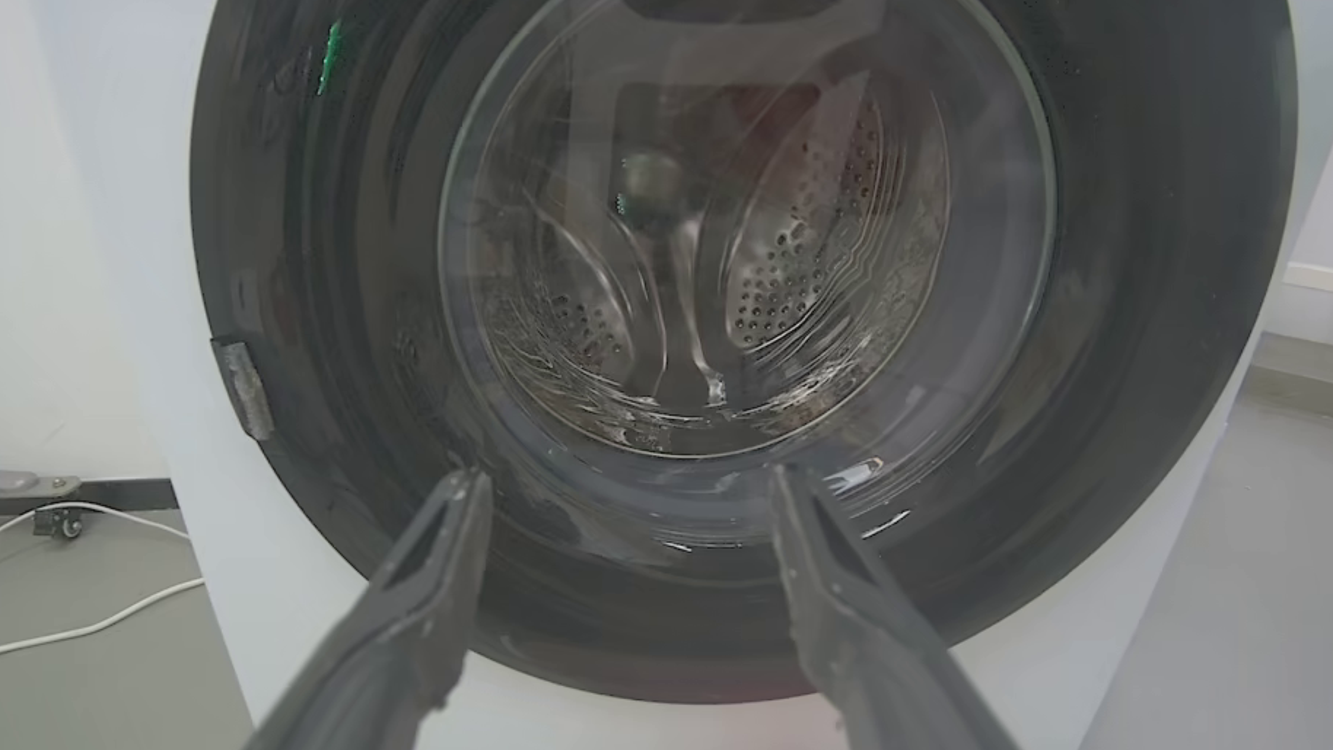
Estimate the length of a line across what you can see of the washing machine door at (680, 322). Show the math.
True span ≈ 49.0 cm
Endpoints: (209, 322), (1253, 322)
Apparent span = 1253 − 209 = 1044 px
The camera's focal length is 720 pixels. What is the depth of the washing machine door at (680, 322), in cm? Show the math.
Depth = focal length × true span / apparent span = 720 × 49.0 / 1044 = 33.8 cm
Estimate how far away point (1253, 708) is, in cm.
73.2
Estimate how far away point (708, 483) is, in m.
0.450
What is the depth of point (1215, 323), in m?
0.342
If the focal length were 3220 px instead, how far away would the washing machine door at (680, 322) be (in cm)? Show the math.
Depth = focal length × true span / apparent span = 3220 × 49.0 / 1044 = 151.1 cm
